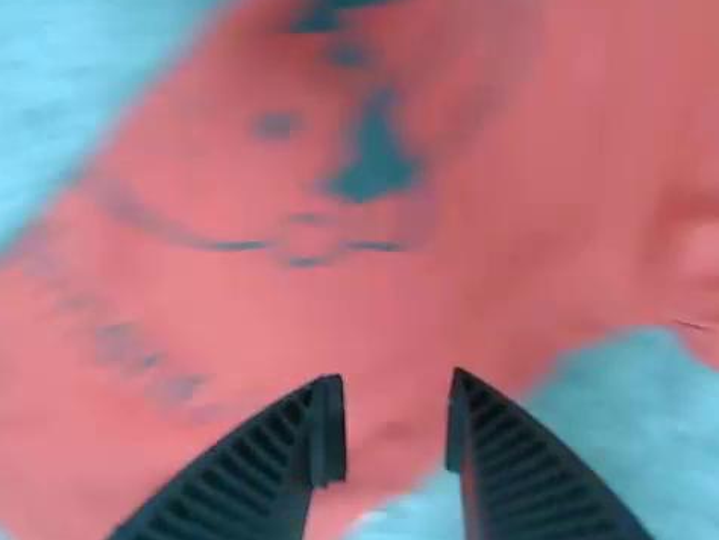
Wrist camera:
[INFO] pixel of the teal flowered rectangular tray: can't see any teal flowered rectangular tray
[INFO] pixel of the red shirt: <583, 141>
